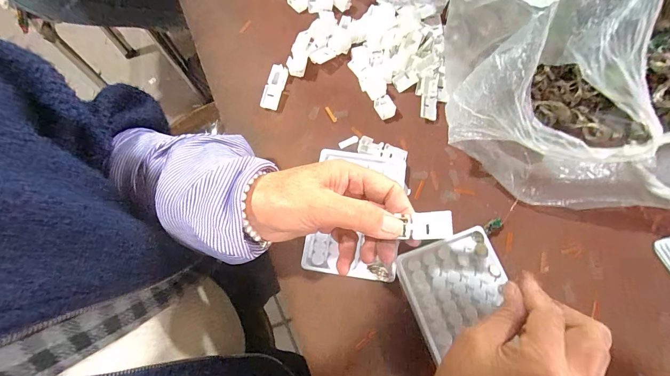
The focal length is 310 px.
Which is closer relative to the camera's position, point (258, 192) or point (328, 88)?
point (258, 192)

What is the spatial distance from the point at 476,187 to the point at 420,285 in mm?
133

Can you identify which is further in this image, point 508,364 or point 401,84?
point 401,84

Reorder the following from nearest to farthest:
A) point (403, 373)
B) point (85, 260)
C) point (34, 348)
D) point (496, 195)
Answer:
point (34, 348)
point (85, 260)
point (403, 373)
point (496, 195)

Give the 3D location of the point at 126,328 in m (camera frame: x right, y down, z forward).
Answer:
(-0.150, 0.102, 0.226)

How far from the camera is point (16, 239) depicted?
0.568 ft

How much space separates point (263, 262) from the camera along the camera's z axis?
12.61 inches

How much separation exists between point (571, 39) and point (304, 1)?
0.304 meters

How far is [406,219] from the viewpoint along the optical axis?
0.770ft

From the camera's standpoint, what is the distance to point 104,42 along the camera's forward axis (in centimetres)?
119.5

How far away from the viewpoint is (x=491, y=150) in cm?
30.1

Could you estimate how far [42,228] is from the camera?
0.600 feet

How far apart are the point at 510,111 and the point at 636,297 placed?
0.254 metres

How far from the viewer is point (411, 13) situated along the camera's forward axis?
0.387 meters

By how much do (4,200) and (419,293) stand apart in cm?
30.3

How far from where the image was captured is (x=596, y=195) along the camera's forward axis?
0.981ft

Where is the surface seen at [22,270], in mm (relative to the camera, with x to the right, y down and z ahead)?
(-174, 46, 174)

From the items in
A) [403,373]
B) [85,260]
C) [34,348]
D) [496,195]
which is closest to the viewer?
[34,348]

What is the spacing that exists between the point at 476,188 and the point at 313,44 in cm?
25.7

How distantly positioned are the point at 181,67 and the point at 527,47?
3.490ft

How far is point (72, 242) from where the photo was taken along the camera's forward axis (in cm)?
19.7

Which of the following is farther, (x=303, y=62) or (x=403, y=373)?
(x=303, y=62)

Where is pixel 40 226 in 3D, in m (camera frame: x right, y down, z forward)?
(-0.171, 0.022, 0.182)
